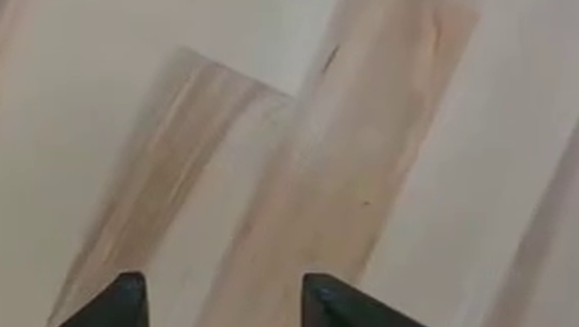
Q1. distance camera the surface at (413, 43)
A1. I'd estimate 0.217 m.

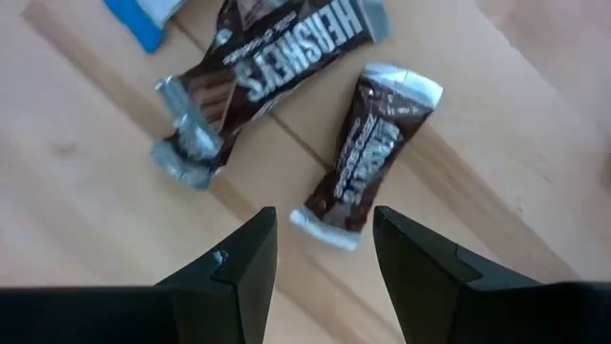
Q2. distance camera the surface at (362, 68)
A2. I'd estimate 0.126 m.

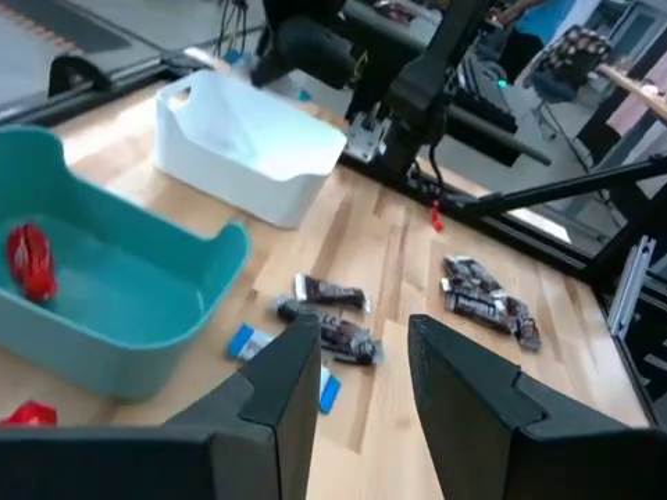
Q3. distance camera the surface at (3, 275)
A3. I'd estimate 0.316 m.

